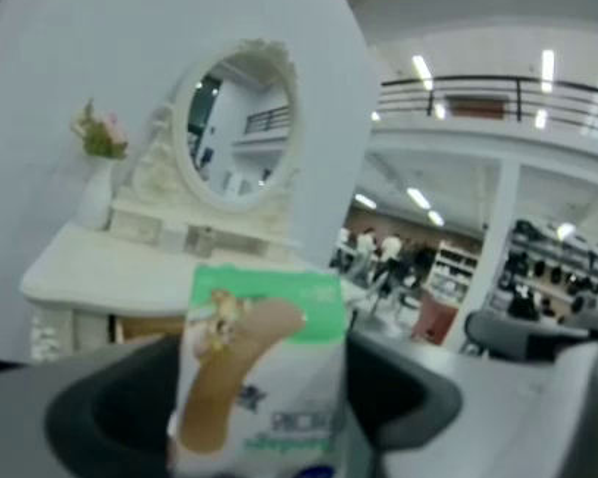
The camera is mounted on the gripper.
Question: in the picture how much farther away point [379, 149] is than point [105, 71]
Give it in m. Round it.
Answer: 3.0 metres

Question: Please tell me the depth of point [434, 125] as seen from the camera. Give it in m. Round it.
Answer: 2.6 metres

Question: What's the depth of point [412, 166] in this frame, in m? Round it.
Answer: 3.9 metres

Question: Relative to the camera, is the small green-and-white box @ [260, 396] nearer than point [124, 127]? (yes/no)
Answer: Yes

